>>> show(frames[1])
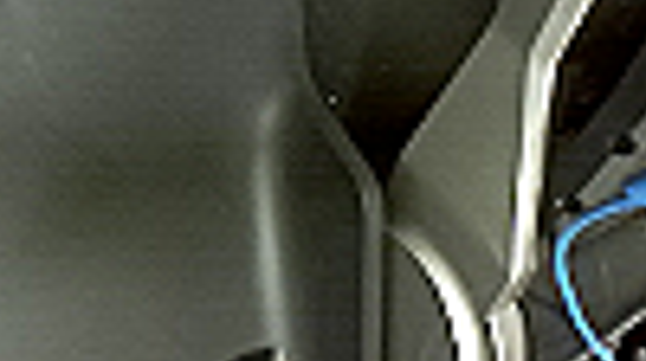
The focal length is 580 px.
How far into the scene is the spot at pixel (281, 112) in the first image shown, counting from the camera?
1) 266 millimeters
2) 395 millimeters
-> 1)
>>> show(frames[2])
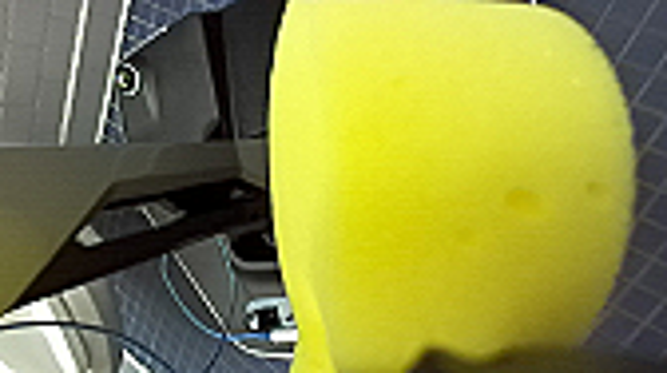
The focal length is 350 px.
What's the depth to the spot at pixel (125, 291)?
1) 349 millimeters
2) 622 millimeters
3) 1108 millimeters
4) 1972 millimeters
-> 3)
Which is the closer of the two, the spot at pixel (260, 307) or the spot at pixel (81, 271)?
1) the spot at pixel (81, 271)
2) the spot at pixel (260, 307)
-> 1)
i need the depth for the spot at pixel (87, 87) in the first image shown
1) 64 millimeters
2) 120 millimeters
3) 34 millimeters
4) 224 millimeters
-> 4)
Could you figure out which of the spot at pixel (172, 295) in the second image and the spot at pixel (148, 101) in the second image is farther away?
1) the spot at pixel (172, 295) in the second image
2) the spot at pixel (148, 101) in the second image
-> 1)
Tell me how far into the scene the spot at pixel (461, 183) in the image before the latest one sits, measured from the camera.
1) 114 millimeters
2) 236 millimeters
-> 2)
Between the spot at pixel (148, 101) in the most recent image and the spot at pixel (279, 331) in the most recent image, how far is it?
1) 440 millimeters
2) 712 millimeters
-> 1)
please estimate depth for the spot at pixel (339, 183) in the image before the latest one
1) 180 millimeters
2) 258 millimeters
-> 2)
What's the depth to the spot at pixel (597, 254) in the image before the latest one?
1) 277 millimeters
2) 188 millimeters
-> 1)
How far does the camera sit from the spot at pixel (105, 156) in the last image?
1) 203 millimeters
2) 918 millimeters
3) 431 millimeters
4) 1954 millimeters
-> 1)
